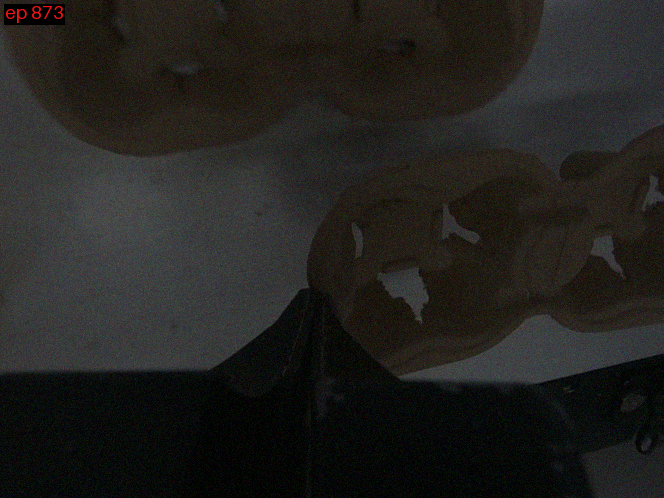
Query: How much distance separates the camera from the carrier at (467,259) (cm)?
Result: approx. 19.7 cm
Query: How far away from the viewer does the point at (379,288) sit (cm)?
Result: approx. 20.4 cm
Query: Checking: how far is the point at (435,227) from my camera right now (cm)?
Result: approx. 18.9 cm
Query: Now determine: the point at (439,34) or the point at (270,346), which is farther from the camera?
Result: the point at (439,34)
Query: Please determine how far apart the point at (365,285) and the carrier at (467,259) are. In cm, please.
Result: approx. 5.1 cm
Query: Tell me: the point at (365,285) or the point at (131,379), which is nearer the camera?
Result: the point at (131,379)
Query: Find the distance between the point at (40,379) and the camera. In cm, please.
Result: approx. 3.4 cm
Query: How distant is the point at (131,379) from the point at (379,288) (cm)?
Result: approx. 17.6 cm
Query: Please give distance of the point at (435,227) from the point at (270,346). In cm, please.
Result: approx. 12.0 cm
